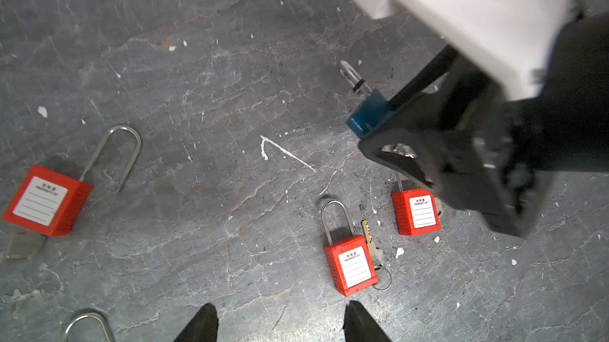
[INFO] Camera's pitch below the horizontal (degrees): 69
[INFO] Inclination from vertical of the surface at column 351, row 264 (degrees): 89
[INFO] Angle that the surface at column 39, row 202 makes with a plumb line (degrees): 89
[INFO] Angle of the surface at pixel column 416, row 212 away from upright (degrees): 88
